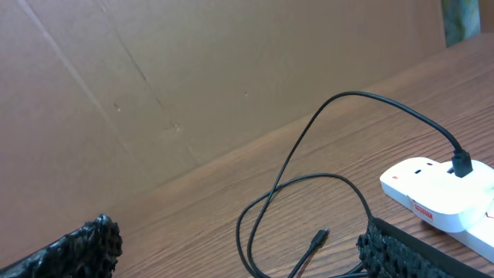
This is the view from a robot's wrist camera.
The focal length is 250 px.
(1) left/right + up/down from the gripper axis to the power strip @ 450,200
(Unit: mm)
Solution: right by 181 millimeters, down by 70 millimeters
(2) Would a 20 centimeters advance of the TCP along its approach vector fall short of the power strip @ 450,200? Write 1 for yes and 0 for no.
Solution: 0
